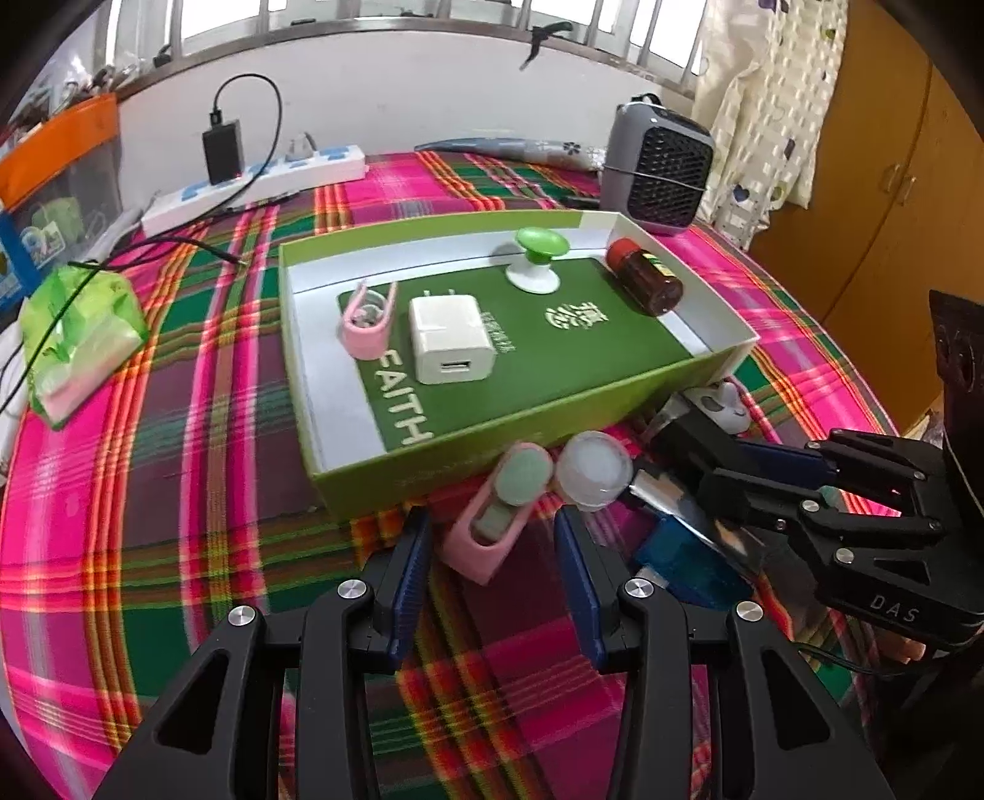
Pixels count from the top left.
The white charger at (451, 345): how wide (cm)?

3.3 cm

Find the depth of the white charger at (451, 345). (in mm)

154 mm

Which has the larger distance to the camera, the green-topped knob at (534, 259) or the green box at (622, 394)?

the green-topped knob

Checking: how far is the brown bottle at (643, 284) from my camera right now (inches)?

8.5 in

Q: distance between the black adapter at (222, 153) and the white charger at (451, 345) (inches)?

14.0 in

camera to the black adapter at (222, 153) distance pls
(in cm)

23.7 cm

